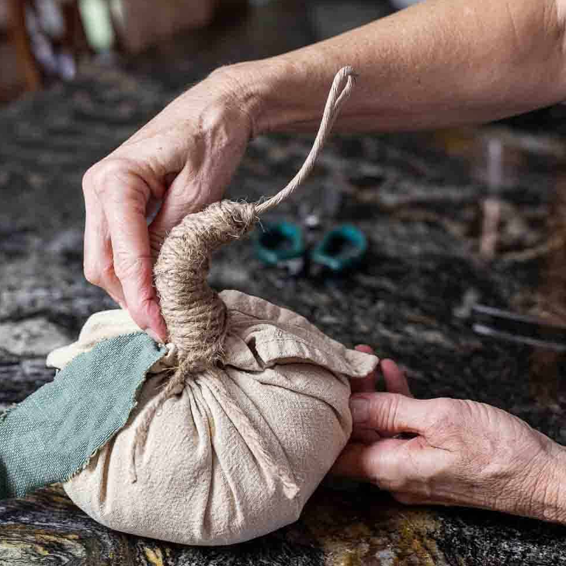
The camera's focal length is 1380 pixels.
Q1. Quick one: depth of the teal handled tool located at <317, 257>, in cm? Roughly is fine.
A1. 92 cm

